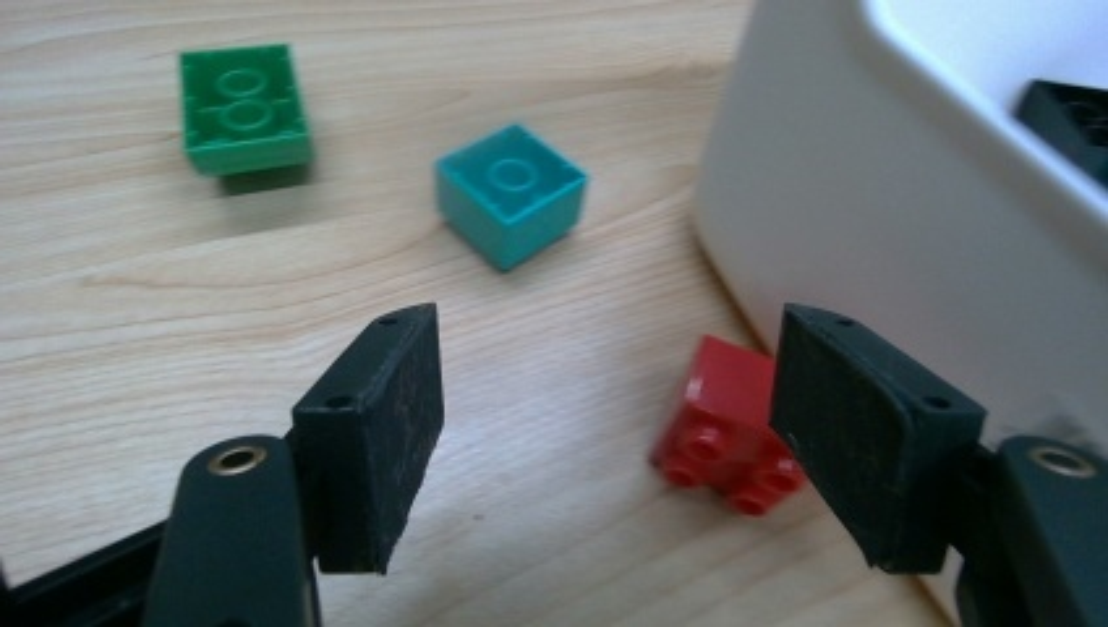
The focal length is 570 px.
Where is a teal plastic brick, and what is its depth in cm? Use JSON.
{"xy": [510, 186], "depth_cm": 16.7}
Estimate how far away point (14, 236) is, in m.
0.153
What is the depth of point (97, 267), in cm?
15.0
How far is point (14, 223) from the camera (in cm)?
15.6
